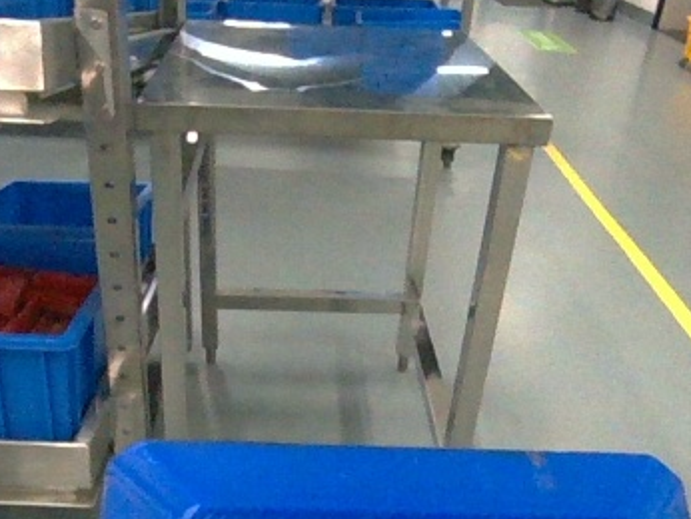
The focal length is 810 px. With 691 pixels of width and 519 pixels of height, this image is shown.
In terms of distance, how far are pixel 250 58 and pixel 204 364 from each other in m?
0.88

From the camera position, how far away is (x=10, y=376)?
105.1 centimetres

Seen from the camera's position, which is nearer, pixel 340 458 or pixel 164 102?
pixel 340 458

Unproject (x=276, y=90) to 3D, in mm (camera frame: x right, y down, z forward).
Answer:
(-100, -238, 1171)

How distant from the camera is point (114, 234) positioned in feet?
3.50

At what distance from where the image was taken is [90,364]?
3.837 feet

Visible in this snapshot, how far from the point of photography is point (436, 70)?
1336 mm

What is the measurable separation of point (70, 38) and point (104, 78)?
6.3 cm

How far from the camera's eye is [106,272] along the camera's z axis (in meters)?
1.09

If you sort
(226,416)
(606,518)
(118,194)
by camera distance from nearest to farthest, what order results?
(606,518), (118,194), (226,416)

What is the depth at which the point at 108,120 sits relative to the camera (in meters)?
1.00

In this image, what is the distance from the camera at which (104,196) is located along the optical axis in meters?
1.03

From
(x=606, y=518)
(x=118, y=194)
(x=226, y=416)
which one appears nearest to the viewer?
(x=606, y=518)

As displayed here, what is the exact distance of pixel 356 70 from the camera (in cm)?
130.8

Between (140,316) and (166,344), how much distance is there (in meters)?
0.09

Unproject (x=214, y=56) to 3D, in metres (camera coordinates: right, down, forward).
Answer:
(-0.216, -0.329, 1.344)

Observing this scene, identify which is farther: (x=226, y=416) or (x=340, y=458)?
(x=226, y=416)

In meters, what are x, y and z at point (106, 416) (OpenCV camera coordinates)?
(-0.359, 0.236, 1.176)

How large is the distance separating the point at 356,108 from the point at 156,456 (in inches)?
41.63

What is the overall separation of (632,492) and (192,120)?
1.05 m

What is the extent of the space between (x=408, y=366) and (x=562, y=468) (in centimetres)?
196.1

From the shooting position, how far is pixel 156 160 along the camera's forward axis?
3.608 feet
